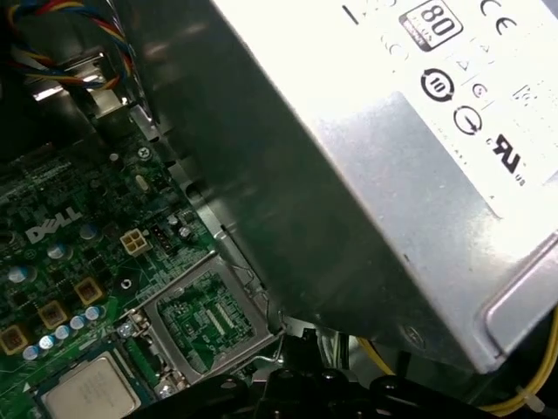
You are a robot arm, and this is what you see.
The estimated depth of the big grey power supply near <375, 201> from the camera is 0.055 meters.
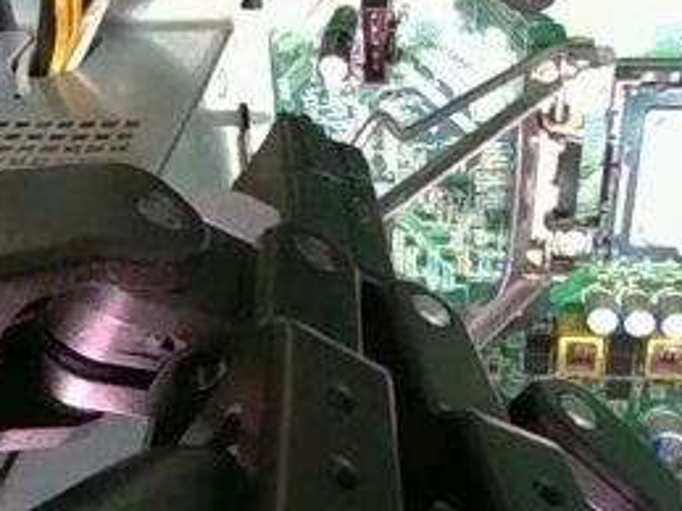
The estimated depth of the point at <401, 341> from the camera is 0.120 meters.
